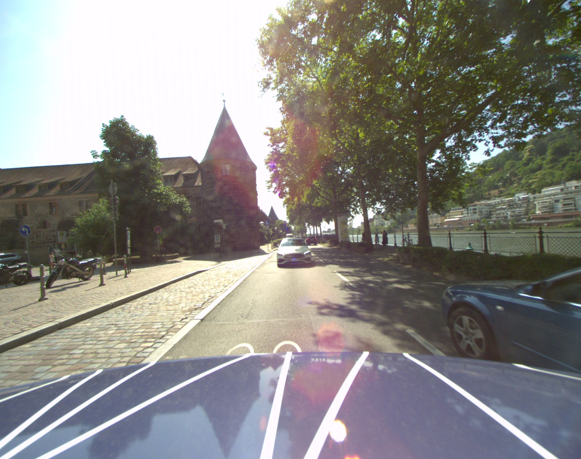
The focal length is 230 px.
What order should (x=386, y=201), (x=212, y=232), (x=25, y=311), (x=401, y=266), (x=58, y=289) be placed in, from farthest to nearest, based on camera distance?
1. (x=212, y=232)
2. (x=386, y=201)
3. (x=401, y=266)
4. (x=58, y=289)
5. (x=25, y=311)

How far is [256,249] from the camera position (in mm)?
30659

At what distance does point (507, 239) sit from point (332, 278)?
8.45 metres

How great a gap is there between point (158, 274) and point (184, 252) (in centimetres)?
1727

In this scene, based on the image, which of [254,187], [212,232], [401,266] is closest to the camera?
[401,266]

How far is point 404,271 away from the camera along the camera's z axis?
31.2ft

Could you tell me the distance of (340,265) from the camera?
1159cm

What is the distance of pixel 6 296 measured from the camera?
7518 millimetres

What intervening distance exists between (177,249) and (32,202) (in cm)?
2372

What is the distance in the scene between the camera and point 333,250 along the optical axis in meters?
22.4

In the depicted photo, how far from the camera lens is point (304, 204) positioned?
54.0 m

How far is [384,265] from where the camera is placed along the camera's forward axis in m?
11.3

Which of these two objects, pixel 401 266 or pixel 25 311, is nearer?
pixel 25 311

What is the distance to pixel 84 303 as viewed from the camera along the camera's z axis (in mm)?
5630

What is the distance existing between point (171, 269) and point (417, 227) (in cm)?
1322

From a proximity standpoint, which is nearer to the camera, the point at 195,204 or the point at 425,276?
the point at 425,276

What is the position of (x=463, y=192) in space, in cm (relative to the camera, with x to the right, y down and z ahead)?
(1470, -310, 1951)

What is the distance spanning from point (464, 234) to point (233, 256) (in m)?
17.6

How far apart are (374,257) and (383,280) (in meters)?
7.47

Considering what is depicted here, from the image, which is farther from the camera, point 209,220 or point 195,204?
point 195,204

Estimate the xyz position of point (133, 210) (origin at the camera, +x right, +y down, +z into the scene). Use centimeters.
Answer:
(-1288, -152, 1861)

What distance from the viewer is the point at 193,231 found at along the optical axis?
27.2 m

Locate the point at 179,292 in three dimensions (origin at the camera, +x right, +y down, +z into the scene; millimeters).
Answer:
(-3501, 2003, 7046)
